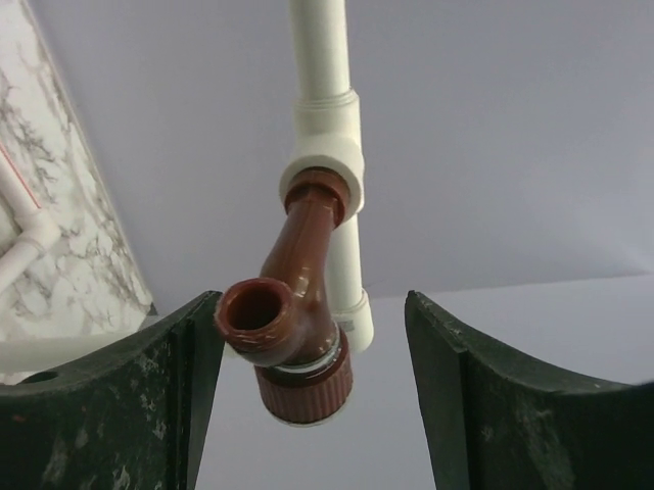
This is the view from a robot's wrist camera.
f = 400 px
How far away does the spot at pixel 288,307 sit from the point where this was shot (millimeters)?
96 mm
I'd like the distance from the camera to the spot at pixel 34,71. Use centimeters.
50.7 cm
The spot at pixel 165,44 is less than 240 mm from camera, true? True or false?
false
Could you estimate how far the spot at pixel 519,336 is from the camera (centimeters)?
64.6 cm
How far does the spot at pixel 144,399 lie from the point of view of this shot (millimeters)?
83 mm
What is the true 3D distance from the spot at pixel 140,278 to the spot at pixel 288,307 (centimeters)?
71.3 cm
